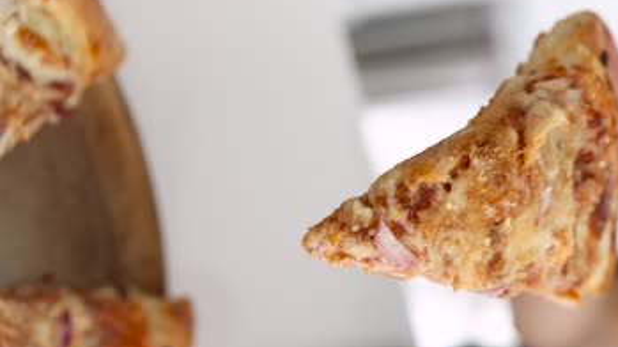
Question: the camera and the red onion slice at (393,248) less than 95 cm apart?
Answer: Yes

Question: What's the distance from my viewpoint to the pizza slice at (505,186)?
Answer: 44.9 cm

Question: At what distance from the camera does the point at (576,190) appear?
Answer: 50.0 cm

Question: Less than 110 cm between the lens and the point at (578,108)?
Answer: Yes

